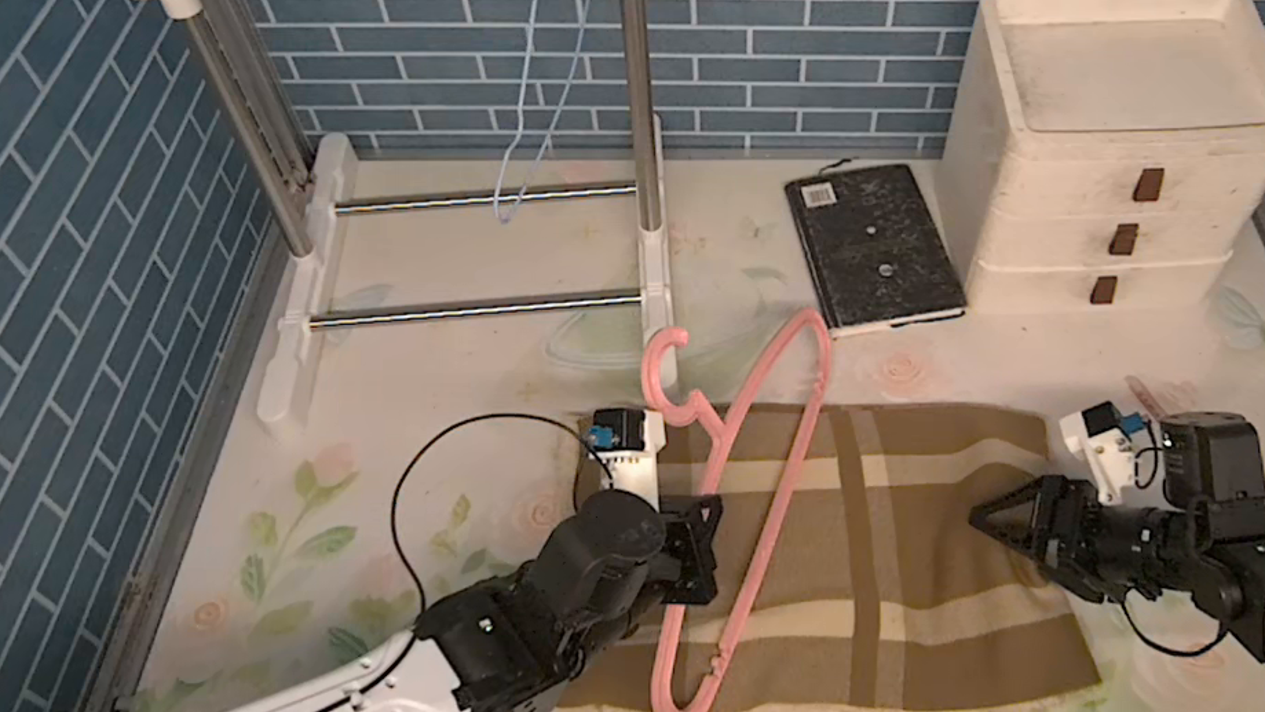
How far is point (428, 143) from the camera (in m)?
1.25
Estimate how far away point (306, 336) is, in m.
1.03
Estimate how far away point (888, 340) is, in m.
1.07
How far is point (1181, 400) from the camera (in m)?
1.02
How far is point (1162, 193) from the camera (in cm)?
94.6
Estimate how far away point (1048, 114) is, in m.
0.94
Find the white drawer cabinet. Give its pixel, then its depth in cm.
(1104, 145), 90.7 cm
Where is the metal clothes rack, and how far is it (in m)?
(313, 197), 1.142 m
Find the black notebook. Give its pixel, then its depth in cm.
(877, 254), 111.2 cm
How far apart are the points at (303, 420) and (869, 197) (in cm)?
64.4
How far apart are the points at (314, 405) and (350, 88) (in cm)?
39.5
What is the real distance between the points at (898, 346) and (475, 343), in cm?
44.3
